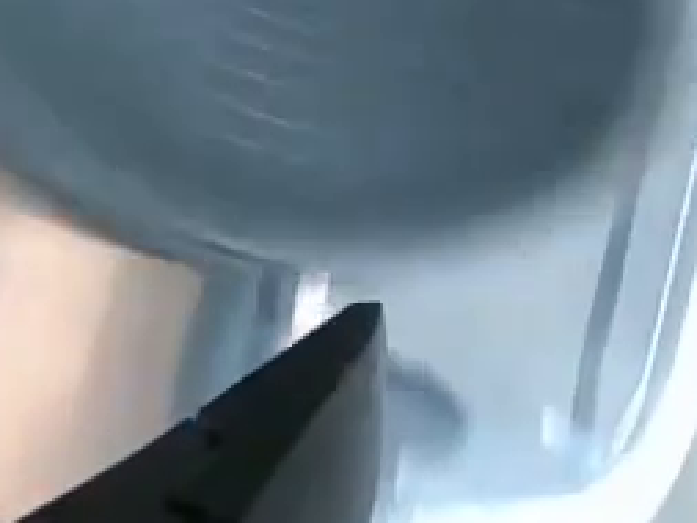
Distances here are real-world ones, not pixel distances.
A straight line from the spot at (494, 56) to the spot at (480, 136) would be 2.2 centimeters long.
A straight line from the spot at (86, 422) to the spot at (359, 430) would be 16.5 centimeters long.
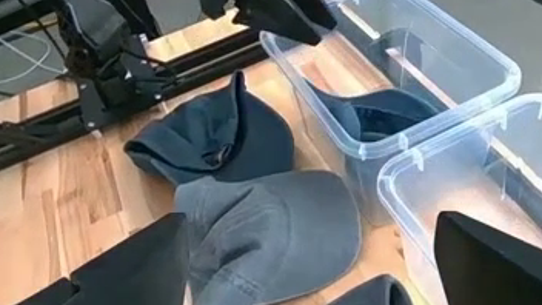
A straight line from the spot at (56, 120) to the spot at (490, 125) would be 63.7 centimeters long.
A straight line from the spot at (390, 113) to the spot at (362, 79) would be 13.5 centimeters long.
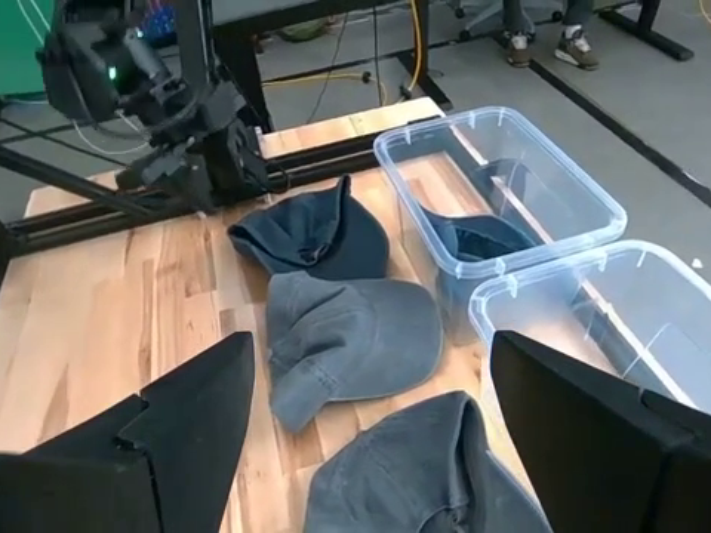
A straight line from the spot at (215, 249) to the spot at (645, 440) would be 68.8 centimeters long.
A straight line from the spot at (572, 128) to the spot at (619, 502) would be 263.7 centimeters long.
